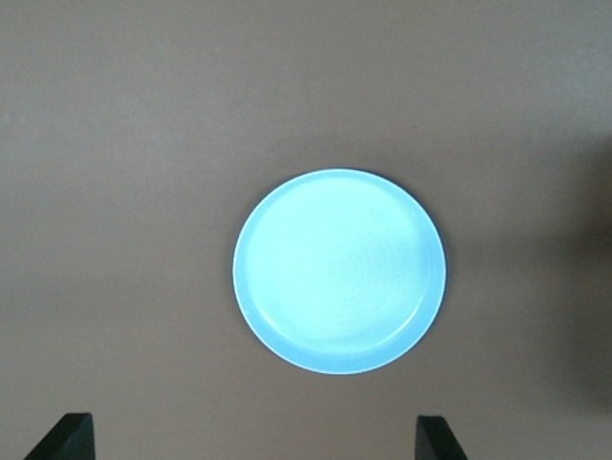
### Let me know the depth of pixel <608, 272>. Roughly is fine. Use a full sentence.
Pixel <608, 272> sits 48 centimeters from the camera.

### Where in the image do you see an empty blue plate, and how far from the camera (in centimeters)?
<341, 270>, 49 centimeters

### what is distance of pixel <31, 163> to the camera
Roughly is fine. Use a full sentence.
The z-distance from the camera to pixel <31, 163> is 50 centimeters.

